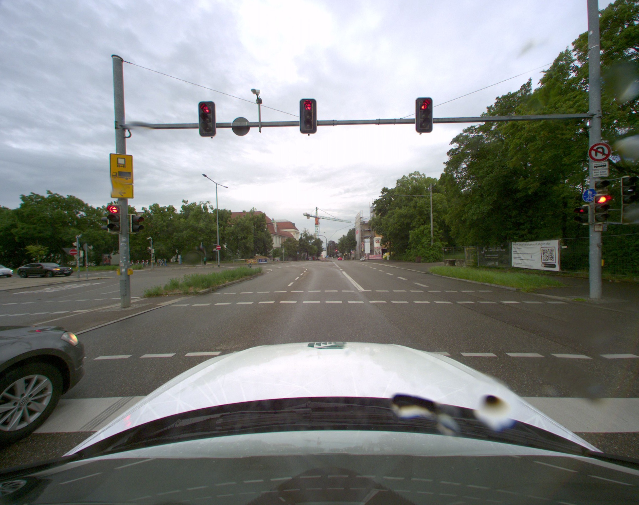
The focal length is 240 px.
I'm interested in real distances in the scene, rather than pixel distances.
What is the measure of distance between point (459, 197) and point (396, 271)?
7.42 metres

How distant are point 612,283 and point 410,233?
28621mm

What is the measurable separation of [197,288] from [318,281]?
19.1ft

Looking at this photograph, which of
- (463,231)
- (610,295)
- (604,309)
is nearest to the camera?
(604,309)

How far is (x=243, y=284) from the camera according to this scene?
514 inches

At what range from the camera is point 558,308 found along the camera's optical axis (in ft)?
21.4

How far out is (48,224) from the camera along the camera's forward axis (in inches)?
1710

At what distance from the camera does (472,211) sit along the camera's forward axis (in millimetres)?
15700

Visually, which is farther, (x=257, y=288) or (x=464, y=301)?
(x=257, y=288)

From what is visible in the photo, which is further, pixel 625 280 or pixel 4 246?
pixel 4 246

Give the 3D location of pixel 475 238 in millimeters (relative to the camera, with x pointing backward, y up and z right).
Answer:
(-18249, 938, 11534)

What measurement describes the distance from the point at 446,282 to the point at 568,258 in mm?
10242

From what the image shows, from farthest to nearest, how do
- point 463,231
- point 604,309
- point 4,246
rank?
1. point 4,246
2. point 463,231
3. point 604,309

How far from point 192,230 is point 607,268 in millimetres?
60862

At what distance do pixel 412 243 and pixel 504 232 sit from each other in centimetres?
2072

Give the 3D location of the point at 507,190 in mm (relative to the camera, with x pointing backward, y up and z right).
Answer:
(-15274, 3841, 11699)

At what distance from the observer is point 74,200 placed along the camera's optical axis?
43195 millimetres

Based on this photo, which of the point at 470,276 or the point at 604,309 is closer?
the point at 604,309

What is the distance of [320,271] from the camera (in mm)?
20462

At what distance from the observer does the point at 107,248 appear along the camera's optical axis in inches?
2163

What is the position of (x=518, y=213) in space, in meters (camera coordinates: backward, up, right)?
(-16.77, 2.61, 13.62)

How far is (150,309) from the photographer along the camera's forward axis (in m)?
7.03

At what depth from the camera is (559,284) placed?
389 inches
